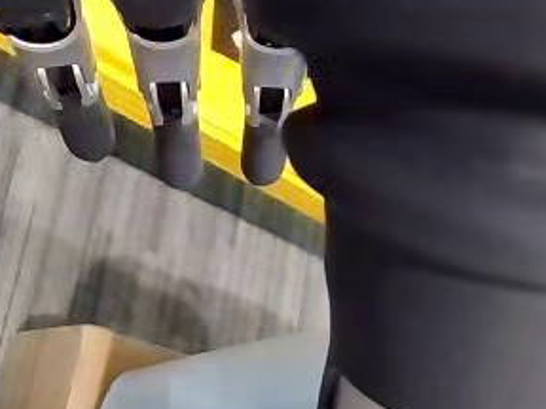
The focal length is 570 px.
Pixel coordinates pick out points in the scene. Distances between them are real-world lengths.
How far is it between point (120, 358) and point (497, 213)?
496mm

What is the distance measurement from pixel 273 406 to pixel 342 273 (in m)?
0.275

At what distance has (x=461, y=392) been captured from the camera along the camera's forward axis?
7.2cm

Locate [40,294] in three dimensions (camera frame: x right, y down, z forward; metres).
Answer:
(-0.259, 0.102, 0.645)

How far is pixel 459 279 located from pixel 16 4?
8.7cm

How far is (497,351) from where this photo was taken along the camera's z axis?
6.8cm

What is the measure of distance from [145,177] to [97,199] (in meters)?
0.074

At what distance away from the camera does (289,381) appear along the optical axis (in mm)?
332

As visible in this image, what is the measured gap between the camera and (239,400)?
0.358 metres

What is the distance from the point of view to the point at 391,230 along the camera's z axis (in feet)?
0.212

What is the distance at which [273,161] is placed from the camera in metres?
0.178

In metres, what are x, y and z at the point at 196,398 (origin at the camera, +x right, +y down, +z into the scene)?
(-0.054, 0.138, 0.397)

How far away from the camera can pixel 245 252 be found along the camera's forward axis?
841 mm

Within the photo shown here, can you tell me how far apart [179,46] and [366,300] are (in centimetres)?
9.2

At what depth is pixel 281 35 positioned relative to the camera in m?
0.068

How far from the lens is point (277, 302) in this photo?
0.862m

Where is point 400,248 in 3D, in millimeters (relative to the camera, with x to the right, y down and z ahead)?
(15, 5, 66)

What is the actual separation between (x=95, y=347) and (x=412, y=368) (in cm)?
47.8
